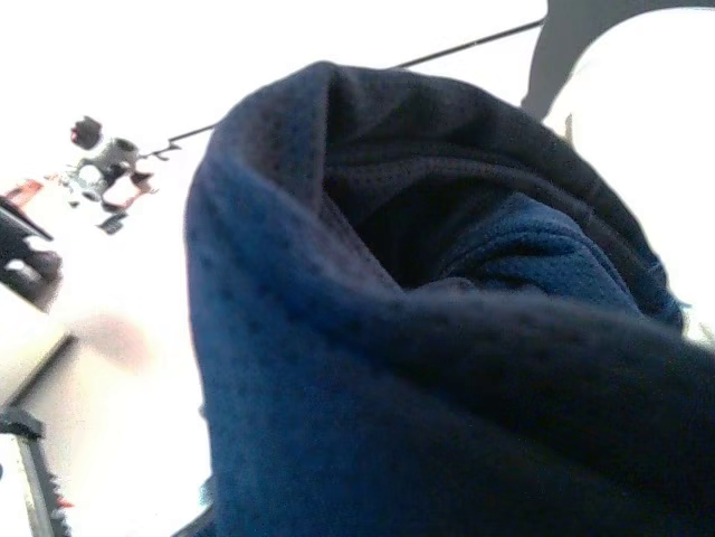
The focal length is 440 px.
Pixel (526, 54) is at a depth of 1.43 meters.
